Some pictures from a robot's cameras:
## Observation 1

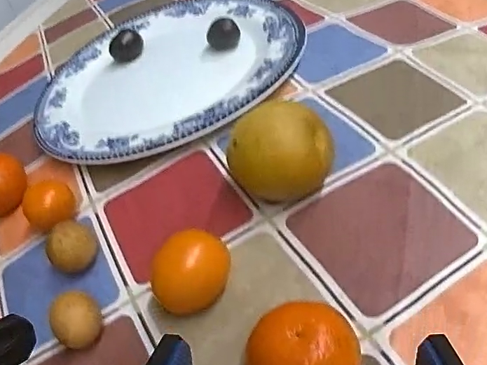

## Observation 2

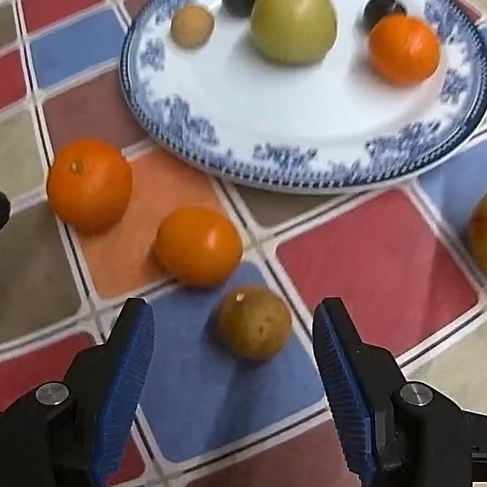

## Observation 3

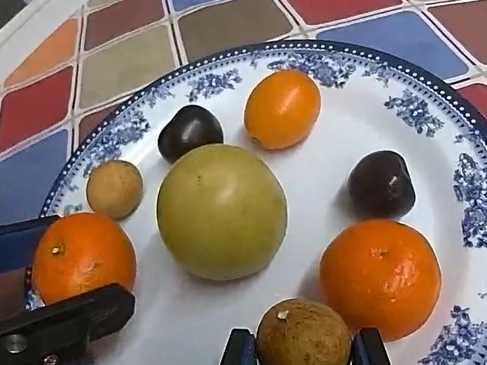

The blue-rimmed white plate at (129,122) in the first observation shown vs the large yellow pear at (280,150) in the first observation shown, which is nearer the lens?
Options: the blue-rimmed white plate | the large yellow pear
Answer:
the large yellow pear
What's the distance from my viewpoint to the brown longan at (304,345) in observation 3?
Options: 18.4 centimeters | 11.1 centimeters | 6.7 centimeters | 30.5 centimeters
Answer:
11.1 centimeters
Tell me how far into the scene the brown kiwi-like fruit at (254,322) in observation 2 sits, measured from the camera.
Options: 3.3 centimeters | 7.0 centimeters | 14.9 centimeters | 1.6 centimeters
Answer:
14.9 centimeters
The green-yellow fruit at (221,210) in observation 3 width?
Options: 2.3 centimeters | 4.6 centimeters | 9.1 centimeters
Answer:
4.6 centimeters
